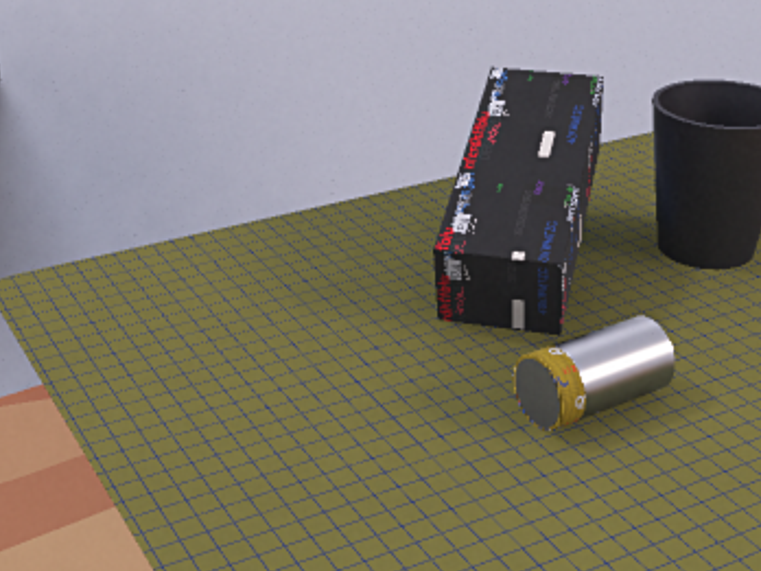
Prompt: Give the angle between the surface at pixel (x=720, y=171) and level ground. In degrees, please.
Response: 82°

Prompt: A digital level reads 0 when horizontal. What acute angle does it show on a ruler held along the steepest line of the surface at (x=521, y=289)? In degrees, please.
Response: 72°

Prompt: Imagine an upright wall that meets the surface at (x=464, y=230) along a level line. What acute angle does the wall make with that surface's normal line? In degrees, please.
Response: 18°

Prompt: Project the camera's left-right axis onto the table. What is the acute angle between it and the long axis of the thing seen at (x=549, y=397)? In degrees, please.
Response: 32°

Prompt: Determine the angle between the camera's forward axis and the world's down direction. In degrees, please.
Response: 62°

